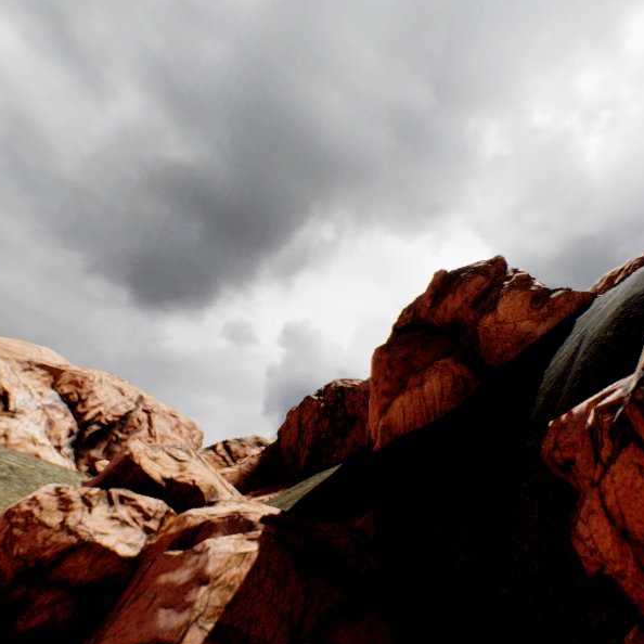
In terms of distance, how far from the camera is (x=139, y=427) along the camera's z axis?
188 ft

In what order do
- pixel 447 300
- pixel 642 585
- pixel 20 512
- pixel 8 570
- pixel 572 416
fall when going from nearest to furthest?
pixel 642 585 < pixel 572 416 < pixel 8 570 < pixel 20 512 < pixel 447 300

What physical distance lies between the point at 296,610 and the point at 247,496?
24.3 meters

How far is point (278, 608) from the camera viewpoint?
801 cm

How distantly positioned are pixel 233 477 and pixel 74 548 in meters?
24.3

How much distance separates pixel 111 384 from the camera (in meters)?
56.2

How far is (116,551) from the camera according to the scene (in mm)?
11488

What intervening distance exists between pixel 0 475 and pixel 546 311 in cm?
3636

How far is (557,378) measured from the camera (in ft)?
28.5

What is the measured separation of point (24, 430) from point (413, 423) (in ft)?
152

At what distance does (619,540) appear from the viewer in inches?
176

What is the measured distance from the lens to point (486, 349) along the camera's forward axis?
16.6 meters

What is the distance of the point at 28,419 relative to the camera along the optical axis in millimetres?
41548

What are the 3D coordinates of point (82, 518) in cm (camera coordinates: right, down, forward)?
(-884, 729, 1248)

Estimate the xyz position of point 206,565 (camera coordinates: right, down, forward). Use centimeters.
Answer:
(-296, 625, 872)

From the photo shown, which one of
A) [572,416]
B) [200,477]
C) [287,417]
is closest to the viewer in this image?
[572,416]

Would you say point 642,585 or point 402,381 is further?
point 402,381

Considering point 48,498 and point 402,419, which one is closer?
point 48,498

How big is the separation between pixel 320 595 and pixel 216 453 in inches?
2401

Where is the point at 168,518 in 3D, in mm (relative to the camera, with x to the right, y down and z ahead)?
(-6256, 8042, 13866)

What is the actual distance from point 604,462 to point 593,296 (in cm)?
1037

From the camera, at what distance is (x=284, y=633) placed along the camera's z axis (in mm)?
7564

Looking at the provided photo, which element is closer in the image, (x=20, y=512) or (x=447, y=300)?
(x=20, y=512)
